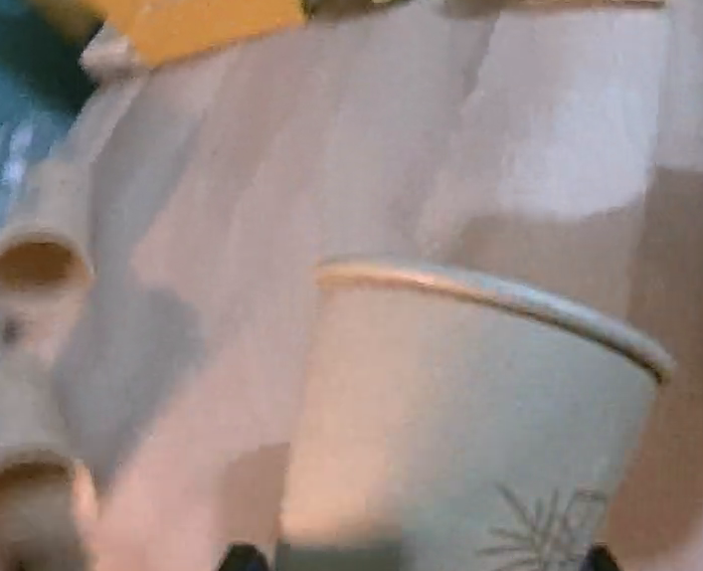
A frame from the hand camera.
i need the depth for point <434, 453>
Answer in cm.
Roughly 8.3cm from the viewpoint.
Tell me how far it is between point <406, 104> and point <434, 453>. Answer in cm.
It comes to 25.6cm.
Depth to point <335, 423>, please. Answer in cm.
About 9.3cm from the camera.
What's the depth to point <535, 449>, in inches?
Roughly 3.2in from the viewpoint.
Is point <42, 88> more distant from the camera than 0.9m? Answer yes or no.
no
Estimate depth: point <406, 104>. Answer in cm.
The camera is 30.9cm from point <406, 104>.
